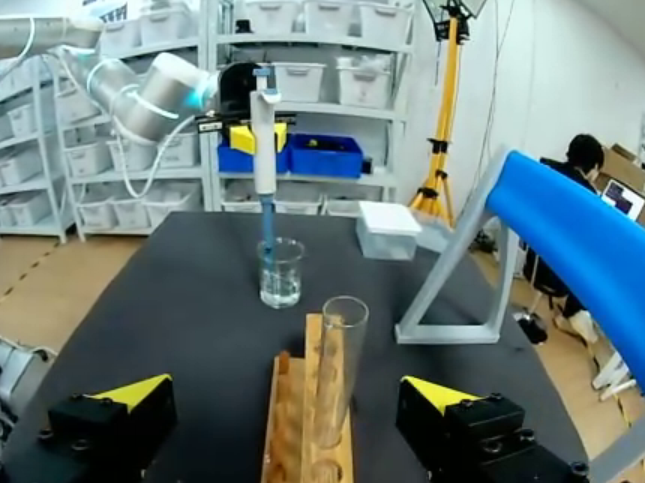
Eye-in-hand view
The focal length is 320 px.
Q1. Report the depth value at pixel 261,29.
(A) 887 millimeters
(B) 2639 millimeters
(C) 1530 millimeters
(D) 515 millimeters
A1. C

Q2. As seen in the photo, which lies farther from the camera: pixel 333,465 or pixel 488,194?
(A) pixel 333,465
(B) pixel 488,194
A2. B

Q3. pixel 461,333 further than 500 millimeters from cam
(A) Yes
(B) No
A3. B

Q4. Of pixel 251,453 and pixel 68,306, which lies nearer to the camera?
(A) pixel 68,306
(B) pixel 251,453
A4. B

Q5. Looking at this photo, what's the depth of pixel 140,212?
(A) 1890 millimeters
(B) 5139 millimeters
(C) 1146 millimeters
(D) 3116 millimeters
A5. A

